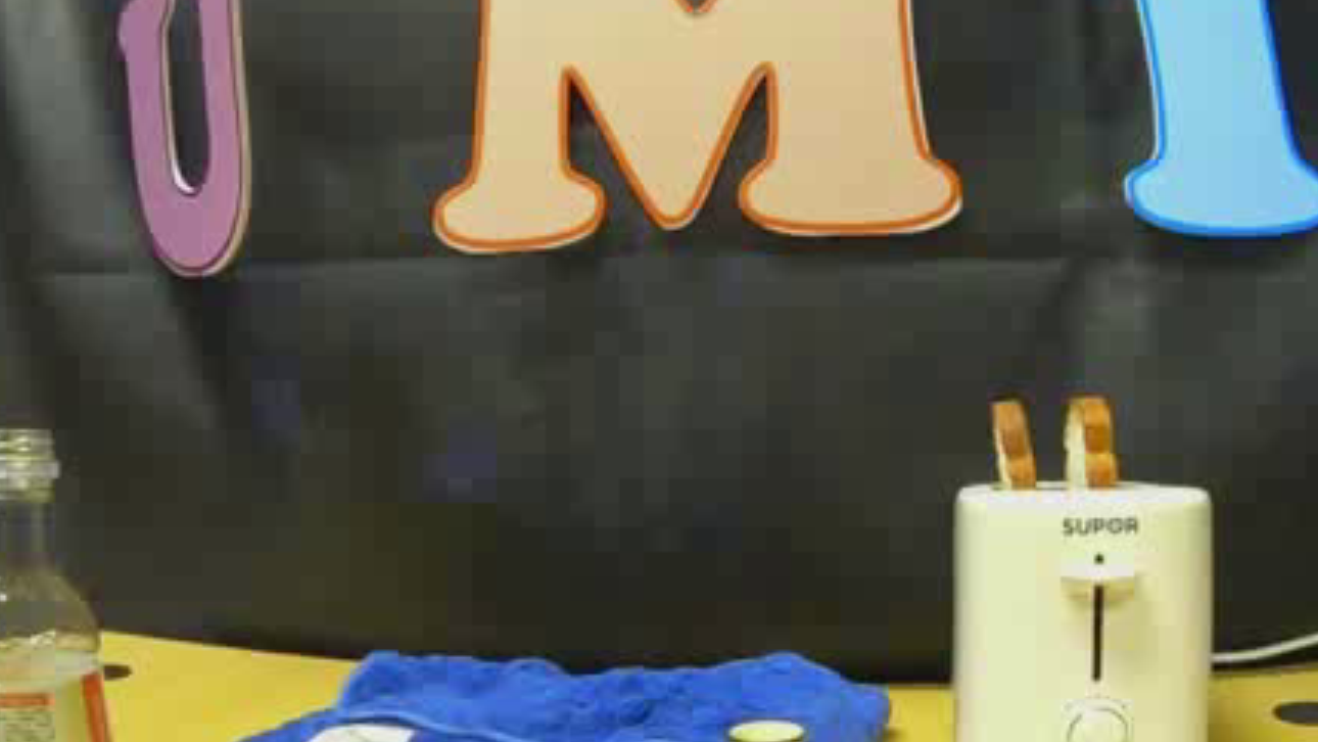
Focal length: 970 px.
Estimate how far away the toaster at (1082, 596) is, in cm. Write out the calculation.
Physical size ≈ 12.6 cm
Endpoints: (954, 596), (1209, 596)
Size in pixels = 1209 - 954 = 255 px
Depth = focal length · physical size / size in pixels = 970 · 12.6 / 255 = 47.9 cm
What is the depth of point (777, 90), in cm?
64.9
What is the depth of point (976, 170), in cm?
65.3
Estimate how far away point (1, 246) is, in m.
0.700
